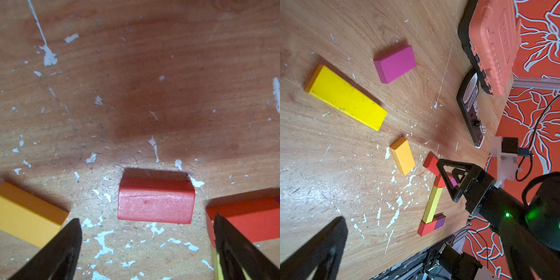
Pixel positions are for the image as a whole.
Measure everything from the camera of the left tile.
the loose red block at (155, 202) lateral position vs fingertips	0.5 centimetres to the right
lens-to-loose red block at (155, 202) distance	12.4 centimetres
